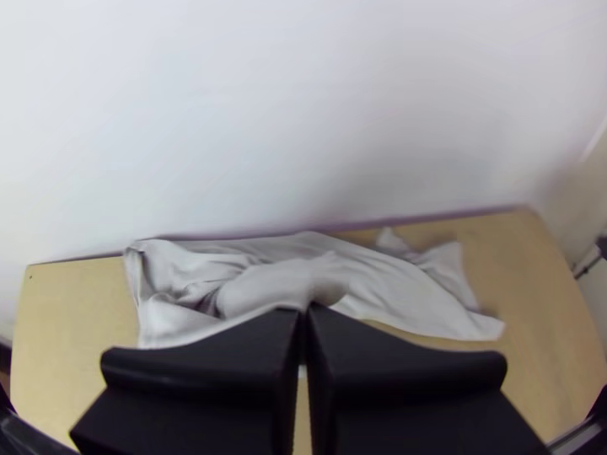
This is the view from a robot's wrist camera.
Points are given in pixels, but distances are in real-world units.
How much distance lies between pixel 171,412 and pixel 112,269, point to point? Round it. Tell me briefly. That's roughly 47 centimetres.
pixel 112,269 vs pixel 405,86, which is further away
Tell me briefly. It would be pixel 112,269.
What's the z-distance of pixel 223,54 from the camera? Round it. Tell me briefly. That's 24 centimetres.
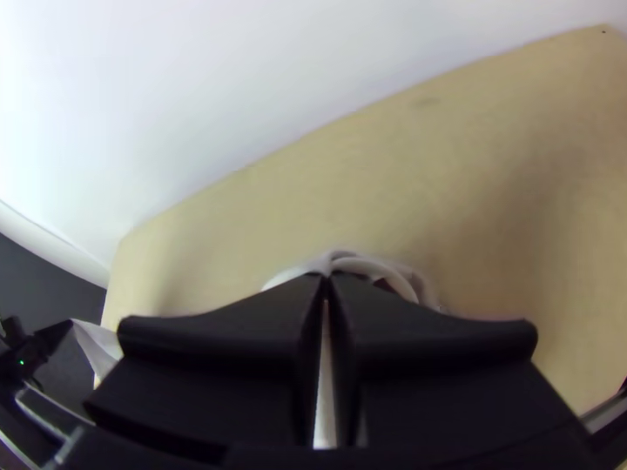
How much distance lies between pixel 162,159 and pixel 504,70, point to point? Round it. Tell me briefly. That's roughly 57 centimetres.
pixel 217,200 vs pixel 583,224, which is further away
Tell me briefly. It would be pixel 217,200.
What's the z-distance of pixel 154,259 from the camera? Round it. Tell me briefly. That's 57 centimetres.
